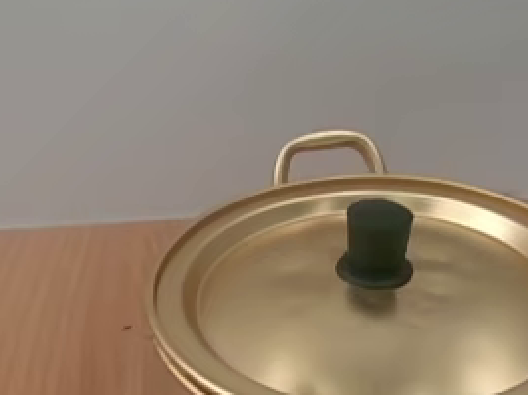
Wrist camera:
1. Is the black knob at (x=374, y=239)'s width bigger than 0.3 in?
Yes.
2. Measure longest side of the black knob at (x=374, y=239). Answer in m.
0.032
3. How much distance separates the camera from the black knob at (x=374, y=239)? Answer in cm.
26.9
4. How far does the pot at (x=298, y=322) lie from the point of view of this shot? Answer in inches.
10.4
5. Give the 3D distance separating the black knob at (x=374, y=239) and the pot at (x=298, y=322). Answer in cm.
3.9
